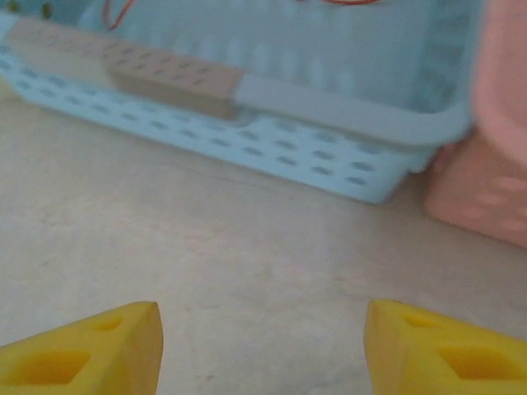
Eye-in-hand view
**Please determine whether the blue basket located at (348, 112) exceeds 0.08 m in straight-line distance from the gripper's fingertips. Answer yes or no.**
No

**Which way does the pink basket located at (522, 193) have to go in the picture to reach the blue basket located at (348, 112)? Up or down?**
Up

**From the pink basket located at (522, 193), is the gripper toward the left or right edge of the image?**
Left

